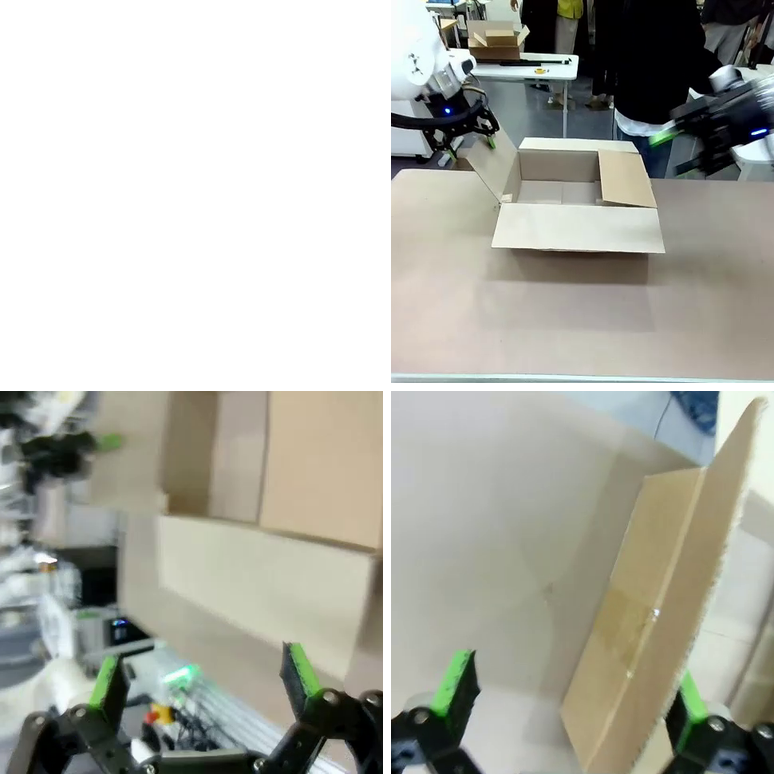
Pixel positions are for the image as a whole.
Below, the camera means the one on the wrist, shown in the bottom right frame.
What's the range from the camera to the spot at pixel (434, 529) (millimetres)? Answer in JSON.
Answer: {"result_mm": 274}
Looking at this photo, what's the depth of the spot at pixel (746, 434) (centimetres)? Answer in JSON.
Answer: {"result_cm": 11.5}
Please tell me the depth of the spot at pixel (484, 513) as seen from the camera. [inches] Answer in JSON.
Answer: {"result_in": 11.2}
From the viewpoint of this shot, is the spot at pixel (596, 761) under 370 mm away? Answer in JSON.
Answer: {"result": true}
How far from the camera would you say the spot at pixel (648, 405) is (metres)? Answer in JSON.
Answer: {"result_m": 1.163}
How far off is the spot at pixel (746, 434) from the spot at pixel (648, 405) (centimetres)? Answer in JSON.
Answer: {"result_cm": 122.7}
